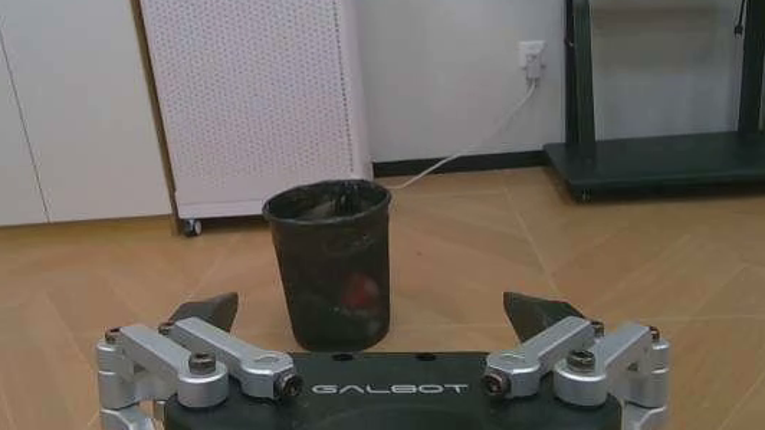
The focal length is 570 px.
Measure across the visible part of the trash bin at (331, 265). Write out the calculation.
True size: about 19.5 cm
Edge pixels: (279, 265), (388, 265)
Size in the image = 388 - 279 = 109 px
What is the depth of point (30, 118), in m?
1.634
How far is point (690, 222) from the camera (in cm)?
140.8
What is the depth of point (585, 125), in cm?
163.9
